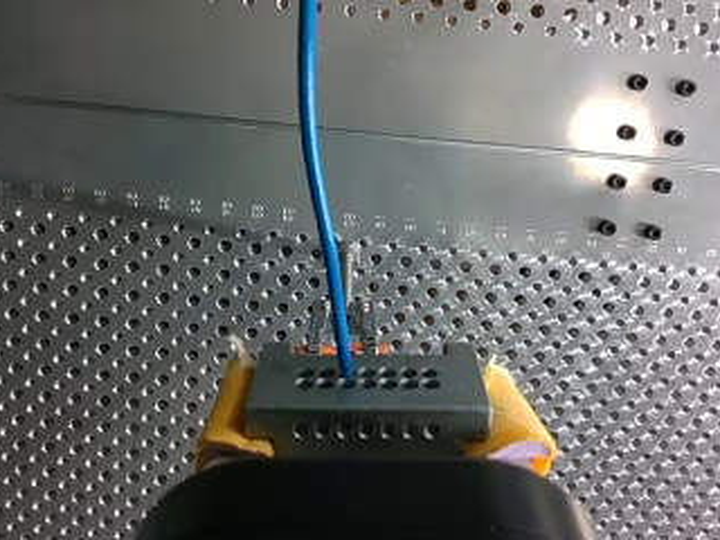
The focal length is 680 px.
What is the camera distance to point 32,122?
42.1 centimetres

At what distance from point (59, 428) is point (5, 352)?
2.58 inches

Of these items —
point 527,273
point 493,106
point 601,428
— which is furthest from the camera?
point 601,428

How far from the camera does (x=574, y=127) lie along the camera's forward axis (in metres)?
0.427

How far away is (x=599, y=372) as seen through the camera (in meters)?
0.473

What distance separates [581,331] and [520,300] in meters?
0.048

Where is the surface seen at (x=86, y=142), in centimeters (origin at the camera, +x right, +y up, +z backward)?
(-17.0, 7.9, -42.5)

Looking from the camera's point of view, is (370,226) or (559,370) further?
(559,370)

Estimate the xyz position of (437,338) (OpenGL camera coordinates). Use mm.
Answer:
(54, -47, -466)

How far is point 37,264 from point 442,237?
267 millimetres

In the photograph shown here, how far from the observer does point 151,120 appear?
422 millimetres

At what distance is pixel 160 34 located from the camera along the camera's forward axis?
408 millimetres

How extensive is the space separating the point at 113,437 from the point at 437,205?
0.922 ft

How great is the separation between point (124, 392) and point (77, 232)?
11.6 cm

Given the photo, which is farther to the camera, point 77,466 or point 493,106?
point 77,466

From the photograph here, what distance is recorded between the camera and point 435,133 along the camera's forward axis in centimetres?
42.7

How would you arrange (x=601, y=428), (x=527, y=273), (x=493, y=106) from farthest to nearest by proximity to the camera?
(x=601, y=428) > (x=527, y=273) > (x=493, y=106)

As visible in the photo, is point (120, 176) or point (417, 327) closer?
point (120, 176)

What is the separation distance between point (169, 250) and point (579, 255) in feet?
0.886

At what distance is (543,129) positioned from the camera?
42.7 centimetres

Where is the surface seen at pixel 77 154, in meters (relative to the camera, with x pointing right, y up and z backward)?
(-0.177, 0.072, -0.427)

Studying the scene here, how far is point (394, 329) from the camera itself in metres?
0.462

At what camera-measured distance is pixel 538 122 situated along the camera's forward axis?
0.426 m
